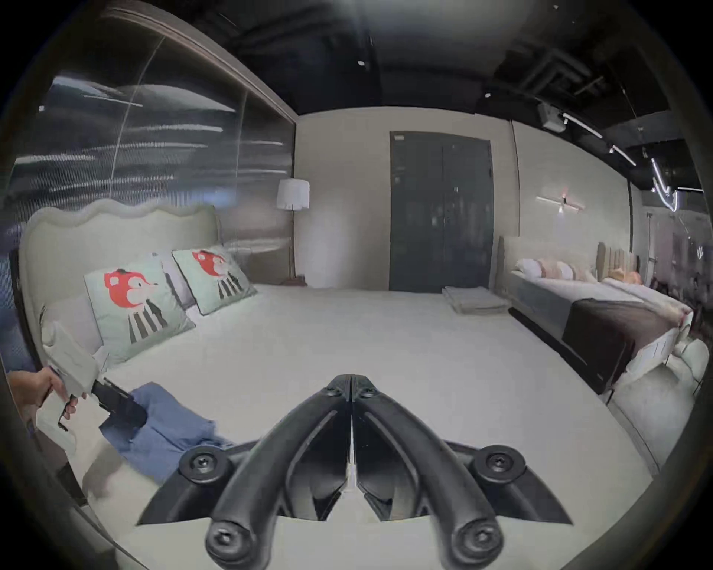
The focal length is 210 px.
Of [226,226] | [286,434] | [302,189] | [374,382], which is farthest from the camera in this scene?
[302,189]

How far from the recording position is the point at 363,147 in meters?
2.474

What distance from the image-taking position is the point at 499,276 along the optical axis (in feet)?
8.049

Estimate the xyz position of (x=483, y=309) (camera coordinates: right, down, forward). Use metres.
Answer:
(0.597, 0.111, 0.873)

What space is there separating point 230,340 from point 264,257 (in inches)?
70.76

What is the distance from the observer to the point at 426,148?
2.341 m

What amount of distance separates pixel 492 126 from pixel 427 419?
358.4 centimetres

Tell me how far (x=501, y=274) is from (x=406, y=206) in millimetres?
1571

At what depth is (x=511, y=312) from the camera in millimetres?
2166

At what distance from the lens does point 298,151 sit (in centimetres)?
262.4

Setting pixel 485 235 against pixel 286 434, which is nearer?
pixel 286 434

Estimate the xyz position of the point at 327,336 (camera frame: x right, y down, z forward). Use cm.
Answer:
(-10.1, 17.3, 71.3)

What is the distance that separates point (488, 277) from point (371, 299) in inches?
91.50

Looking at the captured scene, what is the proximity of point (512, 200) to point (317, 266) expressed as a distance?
9.758 ft

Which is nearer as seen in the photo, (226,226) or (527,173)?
(226,226)

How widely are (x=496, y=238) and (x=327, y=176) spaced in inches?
98.21

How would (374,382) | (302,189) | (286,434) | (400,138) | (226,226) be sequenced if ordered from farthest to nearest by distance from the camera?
(400,138)
(302,189)
(226,226)
(374,382)
(286,434)

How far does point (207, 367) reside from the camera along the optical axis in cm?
47.8

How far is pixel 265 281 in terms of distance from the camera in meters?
2.295

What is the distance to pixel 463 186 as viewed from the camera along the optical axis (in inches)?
93.79

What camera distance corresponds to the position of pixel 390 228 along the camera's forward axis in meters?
2.690

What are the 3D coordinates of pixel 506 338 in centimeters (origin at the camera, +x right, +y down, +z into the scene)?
(56.0, 19.5, 64.3)

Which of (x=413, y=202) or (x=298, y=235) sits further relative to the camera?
(x=298, y=235)
